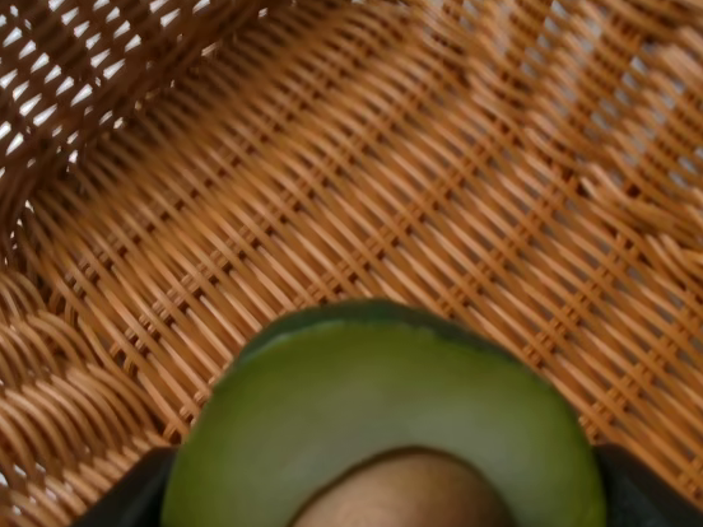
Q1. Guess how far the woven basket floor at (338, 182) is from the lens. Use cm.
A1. 23.3

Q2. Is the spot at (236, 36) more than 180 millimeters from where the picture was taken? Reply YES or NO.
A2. YES

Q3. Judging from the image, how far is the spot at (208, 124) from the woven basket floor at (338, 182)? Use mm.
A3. 45

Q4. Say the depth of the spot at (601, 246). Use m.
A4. 0.223

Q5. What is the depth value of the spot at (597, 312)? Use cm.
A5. 21.8

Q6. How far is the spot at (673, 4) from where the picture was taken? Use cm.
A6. 19.0

